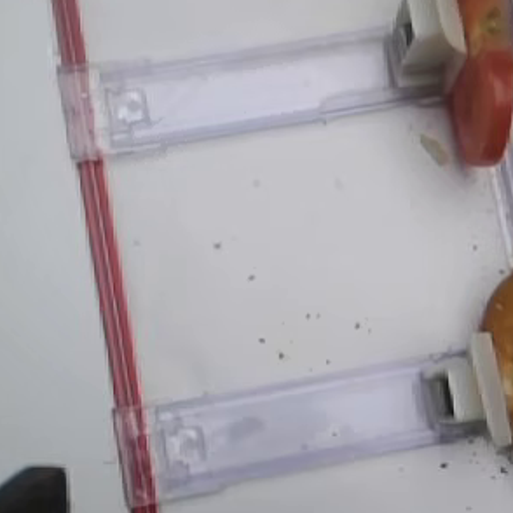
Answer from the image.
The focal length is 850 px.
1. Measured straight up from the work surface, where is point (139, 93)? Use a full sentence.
Relative to the work surface, the height of point (139, 93) is 0.0 cm.
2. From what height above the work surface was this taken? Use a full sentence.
The lens's height over the work surface is 33.9 cm.
